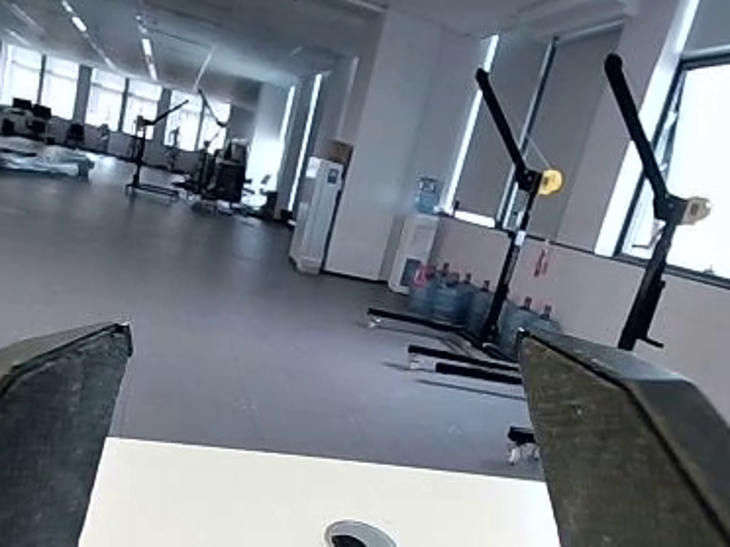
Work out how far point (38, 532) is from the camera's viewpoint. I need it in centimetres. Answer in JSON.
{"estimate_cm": 6.9}

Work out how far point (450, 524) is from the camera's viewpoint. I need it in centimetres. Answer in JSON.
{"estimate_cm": 50.8}

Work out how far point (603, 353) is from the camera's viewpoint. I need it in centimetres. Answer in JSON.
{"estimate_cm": 8.2}

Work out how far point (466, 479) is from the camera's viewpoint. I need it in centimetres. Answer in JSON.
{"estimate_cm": 60.3}

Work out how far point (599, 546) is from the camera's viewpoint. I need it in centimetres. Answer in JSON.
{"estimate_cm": 7.3}

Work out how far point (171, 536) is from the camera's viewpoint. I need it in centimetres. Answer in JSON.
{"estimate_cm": 39.7}

